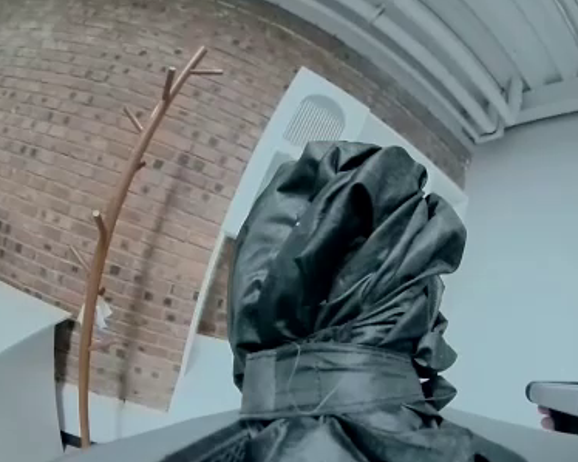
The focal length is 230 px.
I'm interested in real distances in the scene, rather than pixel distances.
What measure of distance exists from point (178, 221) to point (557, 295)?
171.4cm

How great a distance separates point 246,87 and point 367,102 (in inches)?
25.32

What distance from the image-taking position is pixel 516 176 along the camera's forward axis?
106.8cm

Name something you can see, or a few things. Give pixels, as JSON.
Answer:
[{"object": "folded black umbrella", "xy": [340, 302]}]

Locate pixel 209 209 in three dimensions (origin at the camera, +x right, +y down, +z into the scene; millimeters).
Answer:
(-339, -98, 1032)

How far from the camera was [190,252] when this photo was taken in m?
0.999

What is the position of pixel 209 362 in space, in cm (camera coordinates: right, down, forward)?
(-34.0, 50.2, 83.6)

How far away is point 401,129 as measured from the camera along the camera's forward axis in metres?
1.315

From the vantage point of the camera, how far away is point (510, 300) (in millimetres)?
806

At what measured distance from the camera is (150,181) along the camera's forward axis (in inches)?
38.50

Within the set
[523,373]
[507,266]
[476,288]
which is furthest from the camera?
[476,288]

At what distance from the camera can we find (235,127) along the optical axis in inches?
42.48

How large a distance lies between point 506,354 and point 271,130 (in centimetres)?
138.2

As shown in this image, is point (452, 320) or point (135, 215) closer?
point (135, 215)

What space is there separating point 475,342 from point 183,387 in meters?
1.350

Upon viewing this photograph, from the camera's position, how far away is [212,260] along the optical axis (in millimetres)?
729

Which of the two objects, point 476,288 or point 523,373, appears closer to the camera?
point 523,373

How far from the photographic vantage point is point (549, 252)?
720mm
